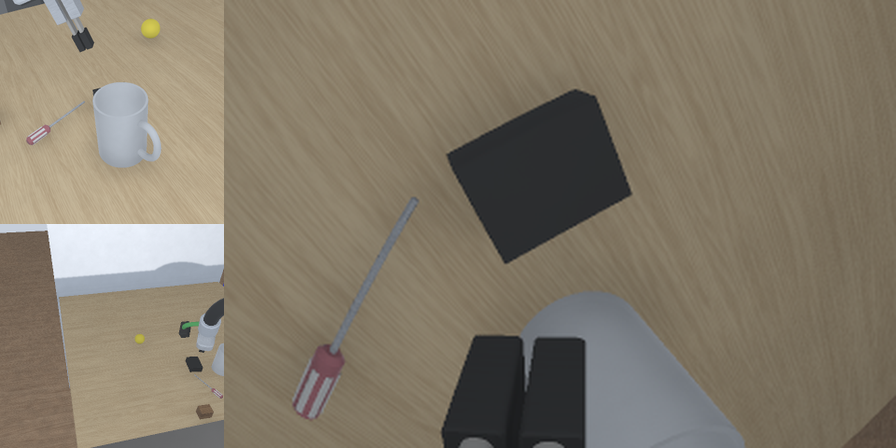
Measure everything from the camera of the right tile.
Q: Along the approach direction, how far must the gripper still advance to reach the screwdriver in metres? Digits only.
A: 0.080
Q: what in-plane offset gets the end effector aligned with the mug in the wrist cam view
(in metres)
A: right: 0.031 and down: 0.061
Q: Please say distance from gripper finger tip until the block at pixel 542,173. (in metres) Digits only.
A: 0.100
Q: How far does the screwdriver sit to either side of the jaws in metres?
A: left: 0.104
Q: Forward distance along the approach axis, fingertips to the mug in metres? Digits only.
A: 0.049
